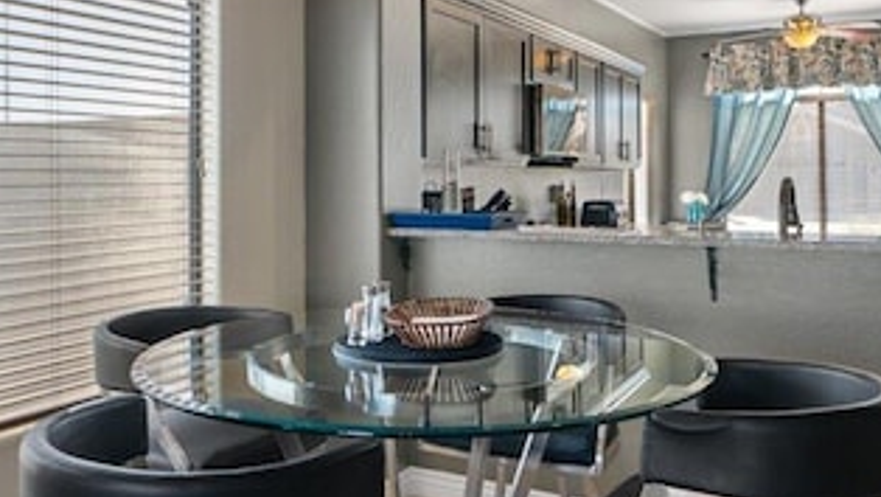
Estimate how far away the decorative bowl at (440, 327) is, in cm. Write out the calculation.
Edges: (388, 322), (487, 322)
Real size ≈ 22.5 cm
Size in the image = 487 - 388 = 99 px
Focal length ≈ 900 px
Distance = focal length · real size / size in the image = 900 · 22.5 / 99 = 204.5 cm
